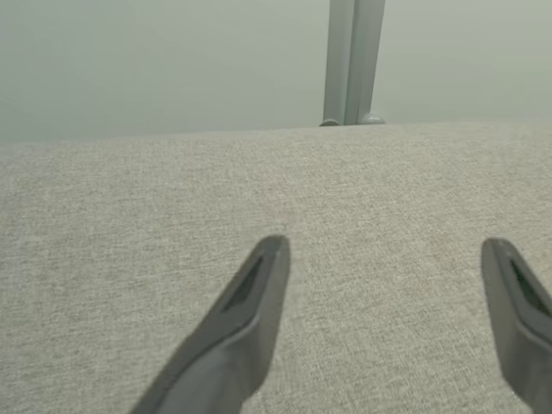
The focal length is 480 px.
how far away is the surface at [144, 239] from the surface at [314, 151]
(in inches) A rough figure will do.

5

Along the viewing direction, how far away is the grey metal post at [356, 9], in inches? A rough figure will do.

24

What's farther from the viewpoint: the pale grey-green wall at [32, 9] or the surface at [364, 150]?

pale grey-green wall at [32, 9]

Distance from camera to the surface at [314, 151] minus distance to the surface at [266, 277]: what is it, in inches? A rough figure will do.

9

